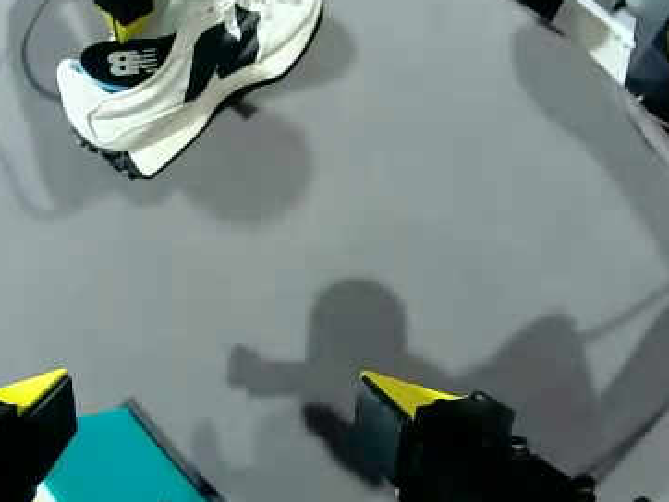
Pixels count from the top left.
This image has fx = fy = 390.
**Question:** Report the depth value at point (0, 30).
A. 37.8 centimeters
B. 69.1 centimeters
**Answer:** A.

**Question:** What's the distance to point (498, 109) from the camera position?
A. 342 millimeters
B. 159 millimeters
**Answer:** A.

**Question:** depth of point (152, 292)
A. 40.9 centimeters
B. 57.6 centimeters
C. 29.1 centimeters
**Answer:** C.

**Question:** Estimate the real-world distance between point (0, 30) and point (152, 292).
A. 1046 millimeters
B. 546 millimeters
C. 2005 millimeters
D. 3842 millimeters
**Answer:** B.

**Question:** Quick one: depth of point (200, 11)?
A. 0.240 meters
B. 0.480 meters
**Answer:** A.

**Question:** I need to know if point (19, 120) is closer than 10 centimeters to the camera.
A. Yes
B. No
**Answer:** B.

